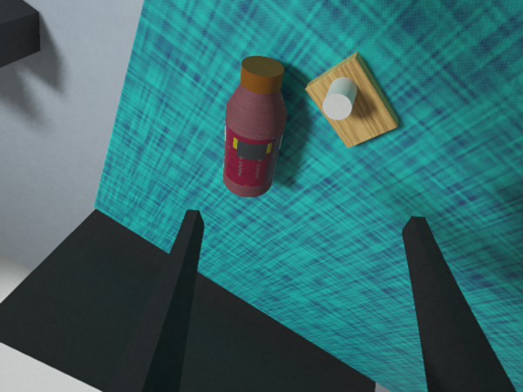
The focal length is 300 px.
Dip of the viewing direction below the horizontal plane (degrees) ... 39
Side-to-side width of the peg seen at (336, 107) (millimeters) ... 19
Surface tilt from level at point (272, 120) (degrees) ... 56
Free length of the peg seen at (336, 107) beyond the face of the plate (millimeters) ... 25
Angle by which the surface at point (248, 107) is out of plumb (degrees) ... 64
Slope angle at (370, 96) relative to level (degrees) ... 0
